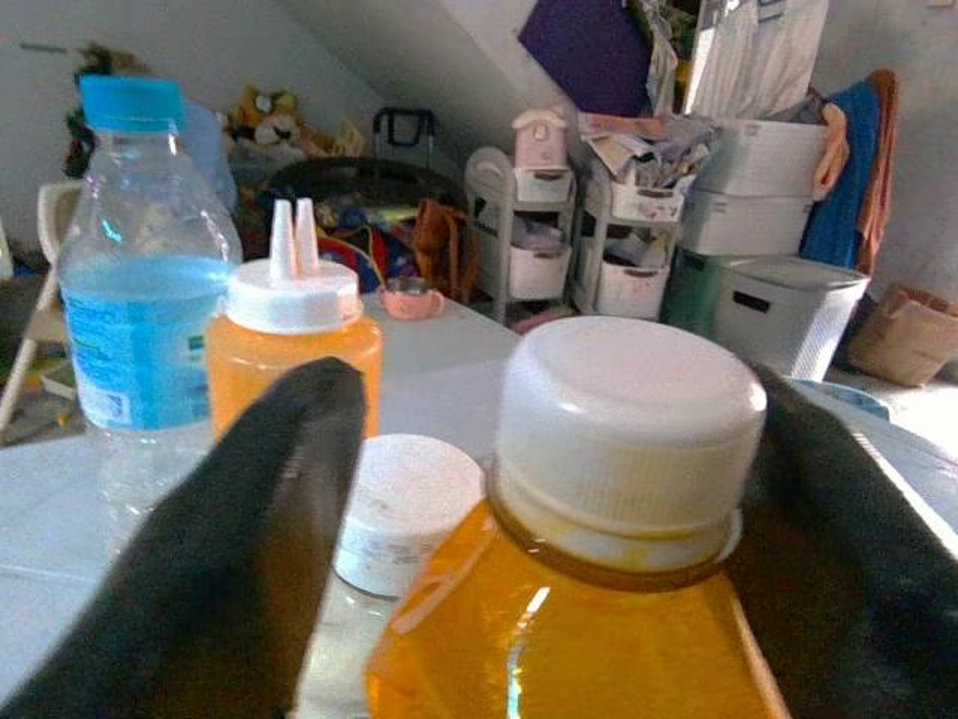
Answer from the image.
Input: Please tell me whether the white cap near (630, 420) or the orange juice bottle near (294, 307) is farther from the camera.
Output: That would be the orange juice bottle.
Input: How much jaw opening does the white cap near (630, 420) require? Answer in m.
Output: Close to 0.027m.
